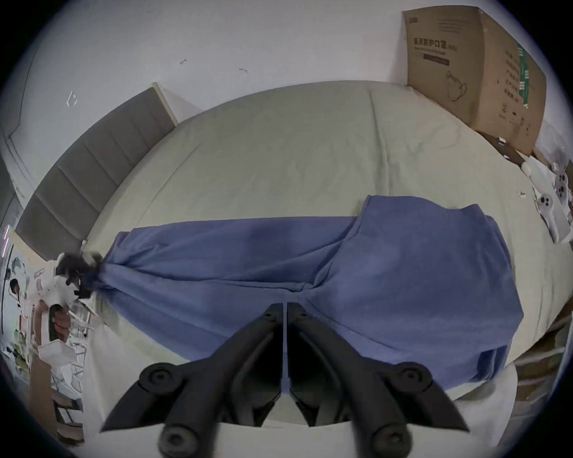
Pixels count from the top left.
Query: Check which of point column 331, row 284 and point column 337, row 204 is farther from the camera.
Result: point column 337, row 204
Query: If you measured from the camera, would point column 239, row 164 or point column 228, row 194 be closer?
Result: point column 228, row 194
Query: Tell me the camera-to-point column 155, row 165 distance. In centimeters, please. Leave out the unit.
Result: 51.6
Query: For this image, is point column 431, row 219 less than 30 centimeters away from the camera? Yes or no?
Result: yes
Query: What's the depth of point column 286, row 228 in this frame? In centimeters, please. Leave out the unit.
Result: 20.9
